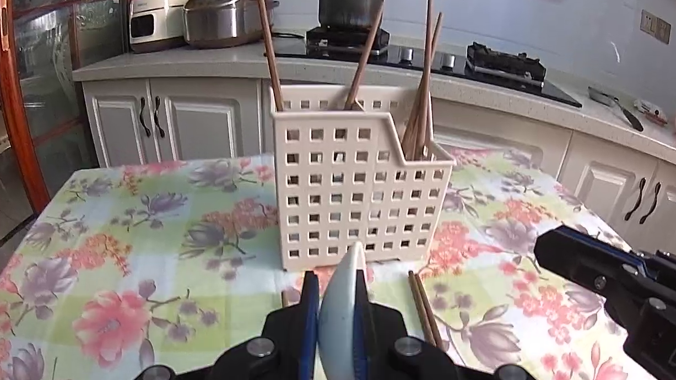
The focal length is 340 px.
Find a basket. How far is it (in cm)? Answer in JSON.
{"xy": [346, 185], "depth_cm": 26.3}
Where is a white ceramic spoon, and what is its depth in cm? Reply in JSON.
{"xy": [337, 307], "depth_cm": 10.2}
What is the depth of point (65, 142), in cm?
108.1
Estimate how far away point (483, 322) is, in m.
0.26
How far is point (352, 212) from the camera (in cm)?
28.0
